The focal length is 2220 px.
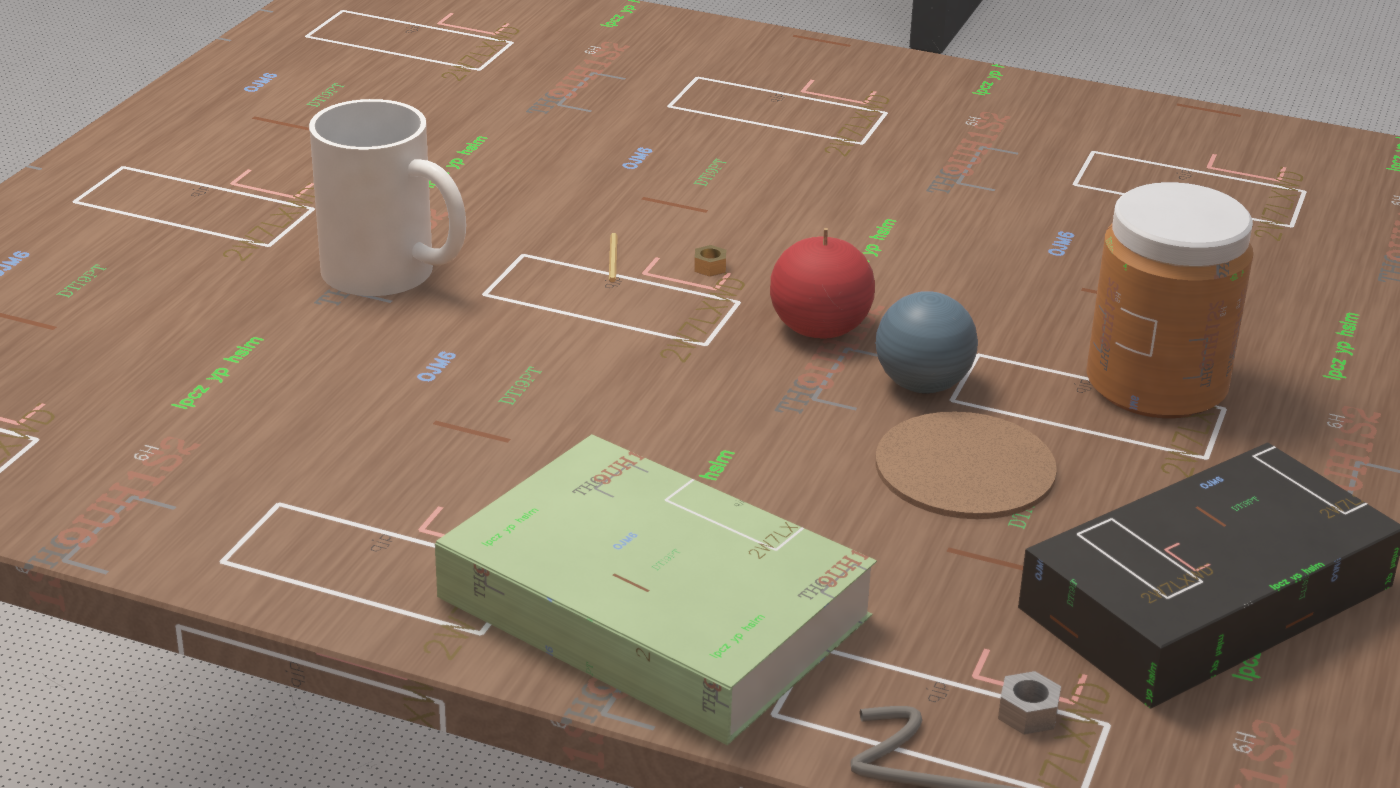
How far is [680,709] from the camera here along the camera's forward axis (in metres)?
1.000

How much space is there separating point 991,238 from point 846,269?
0.577 feet

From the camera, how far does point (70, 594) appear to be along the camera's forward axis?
1.087m

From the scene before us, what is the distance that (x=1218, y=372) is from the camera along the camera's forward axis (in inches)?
47.84

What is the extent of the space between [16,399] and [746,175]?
1.640 ft

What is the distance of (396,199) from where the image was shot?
129.2cm

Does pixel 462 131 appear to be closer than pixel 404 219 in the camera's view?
No

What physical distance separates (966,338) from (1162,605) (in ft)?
0.788

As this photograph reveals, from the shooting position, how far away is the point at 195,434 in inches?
46.88

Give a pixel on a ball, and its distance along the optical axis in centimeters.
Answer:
(926, 342), 120.7 centimeters

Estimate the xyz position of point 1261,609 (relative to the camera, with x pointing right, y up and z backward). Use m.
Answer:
(0.262, -0.101, -1.035)

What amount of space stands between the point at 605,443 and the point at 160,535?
228 mm

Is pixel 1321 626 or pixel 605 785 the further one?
pixel 605 785

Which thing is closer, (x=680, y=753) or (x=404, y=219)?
(x=680, y=753)

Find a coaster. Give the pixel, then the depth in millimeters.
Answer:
[965,465], 1177 millimeters

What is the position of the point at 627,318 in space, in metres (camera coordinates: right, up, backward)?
(-0.043, 0.045, -1.306)

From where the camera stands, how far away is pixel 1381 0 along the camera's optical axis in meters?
3.385

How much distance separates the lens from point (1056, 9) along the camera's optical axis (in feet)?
10.902

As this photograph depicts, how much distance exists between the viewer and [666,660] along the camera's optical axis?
0.991m
